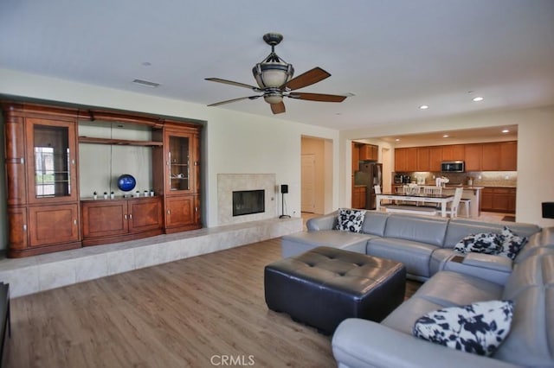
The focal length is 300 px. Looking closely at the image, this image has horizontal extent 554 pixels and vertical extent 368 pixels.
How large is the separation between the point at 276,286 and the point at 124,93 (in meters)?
3.79

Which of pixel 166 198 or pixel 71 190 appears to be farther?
pixel 166 198

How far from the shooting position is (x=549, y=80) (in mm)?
4047

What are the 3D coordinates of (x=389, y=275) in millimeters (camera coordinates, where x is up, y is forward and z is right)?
(-846, 2740, 1039)

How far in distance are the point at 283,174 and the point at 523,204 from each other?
495 centimetres

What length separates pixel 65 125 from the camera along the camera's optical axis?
409cm

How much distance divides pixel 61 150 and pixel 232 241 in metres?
3.03

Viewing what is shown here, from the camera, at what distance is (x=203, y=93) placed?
15.6ft

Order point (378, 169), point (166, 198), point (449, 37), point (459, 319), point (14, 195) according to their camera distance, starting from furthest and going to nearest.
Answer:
point (378, 169) → point (166, 198) → point (14, 195) → point (449, 37) → point (459, 319)

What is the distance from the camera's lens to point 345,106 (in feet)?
18.5

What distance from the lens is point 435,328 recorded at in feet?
4.60

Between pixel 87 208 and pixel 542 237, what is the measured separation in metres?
5.62

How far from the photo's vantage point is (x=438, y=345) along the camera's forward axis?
1359 mm

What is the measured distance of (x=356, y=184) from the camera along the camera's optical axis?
396 inches

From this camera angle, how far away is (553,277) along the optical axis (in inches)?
69.4

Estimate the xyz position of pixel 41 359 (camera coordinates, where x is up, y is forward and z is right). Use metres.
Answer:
(-1.36, 2.29, -1.82)

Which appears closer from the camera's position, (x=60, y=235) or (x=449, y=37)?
(x=449, y=37)

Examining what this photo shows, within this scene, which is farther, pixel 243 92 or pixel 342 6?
pixel 243 92

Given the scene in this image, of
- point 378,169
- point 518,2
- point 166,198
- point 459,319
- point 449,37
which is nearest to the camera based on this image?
point 459,319

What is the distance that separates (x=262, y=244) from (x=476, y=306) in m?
4.59

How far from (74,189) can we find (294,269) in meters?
3.39

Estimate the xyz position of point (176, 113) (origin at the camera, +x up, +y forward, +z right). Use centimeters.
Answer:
(125, 523, -178)

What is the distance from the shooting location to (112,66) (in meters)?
3.51
